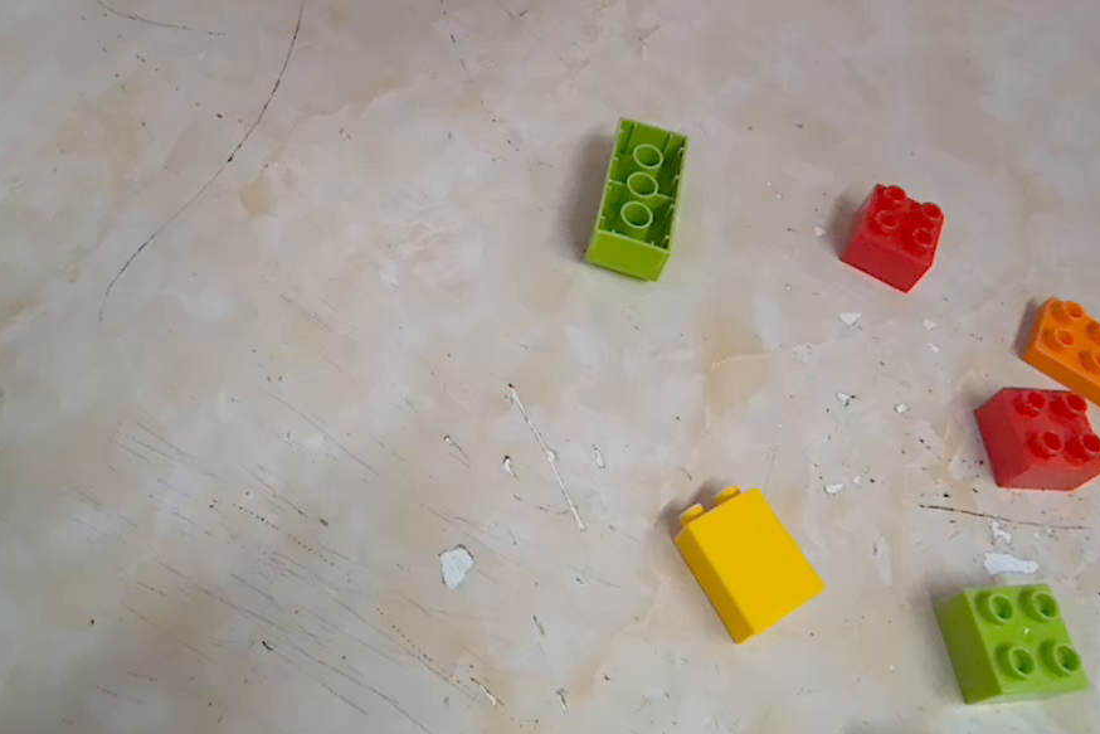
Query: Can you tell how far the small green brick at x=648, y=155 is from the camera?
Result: Close to 0.366 meters.
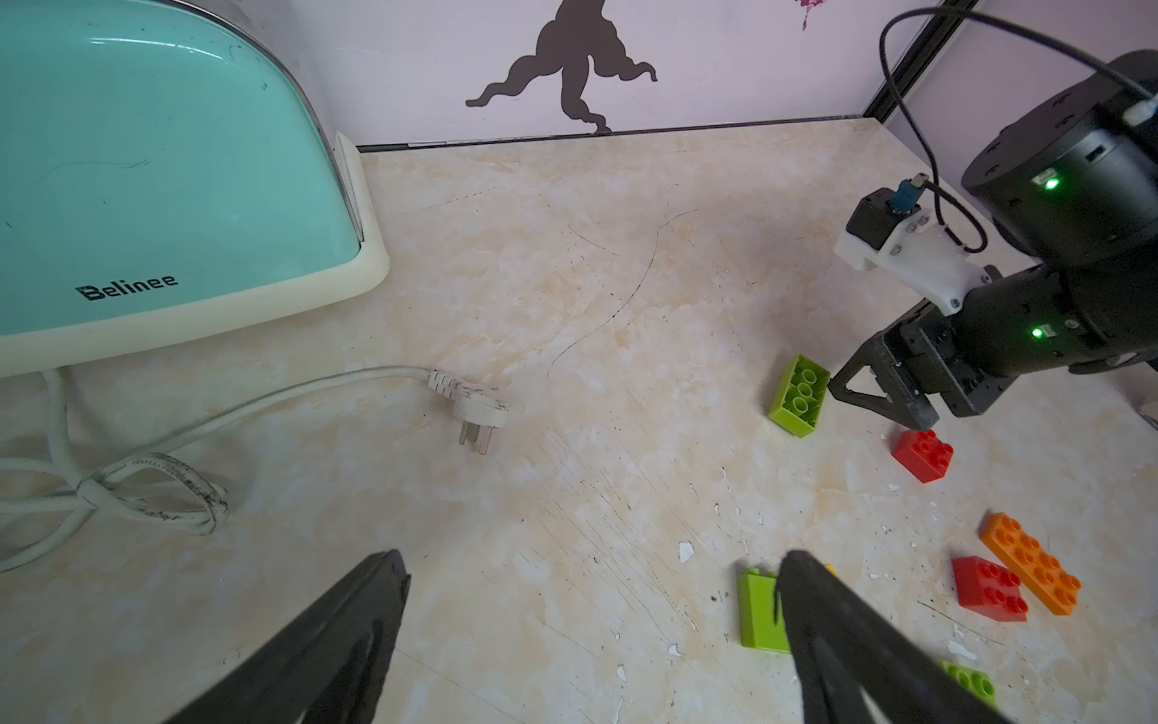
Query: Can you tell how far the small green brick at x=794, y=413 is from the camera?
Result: Close to 0.332 meters.
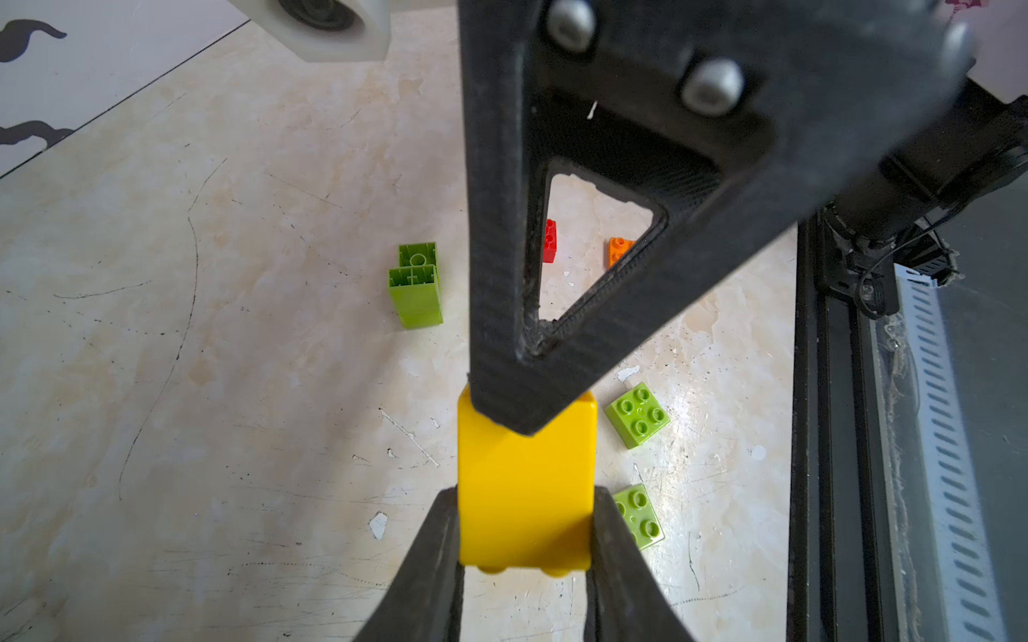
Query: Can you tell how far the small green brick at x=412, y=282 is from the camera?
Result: Close to 0.245 meters.
